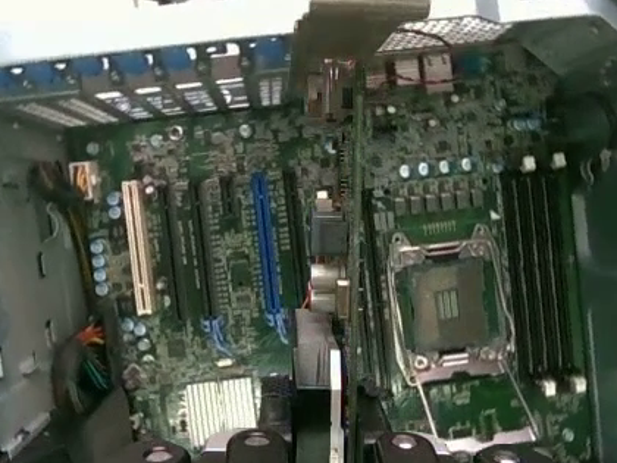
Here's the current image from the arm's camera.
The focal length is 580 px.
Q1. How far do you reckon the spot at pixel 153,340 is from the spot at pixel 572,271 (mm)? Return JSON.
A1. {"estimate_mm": 285}

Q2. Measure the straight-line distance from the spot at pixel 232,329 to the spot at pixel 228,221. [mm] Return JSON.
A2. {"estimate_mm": 72}

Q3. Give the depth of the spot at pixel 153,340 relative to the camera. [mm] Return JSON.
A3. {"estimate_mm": 381}

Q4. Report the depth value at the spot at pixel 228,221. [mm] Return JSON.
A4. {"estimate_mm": 380}

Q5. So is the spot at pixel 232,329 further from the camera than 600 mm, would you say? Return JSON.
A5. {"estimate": false}

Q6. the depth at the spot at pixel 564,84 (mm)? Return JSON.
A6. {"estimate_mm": 378}

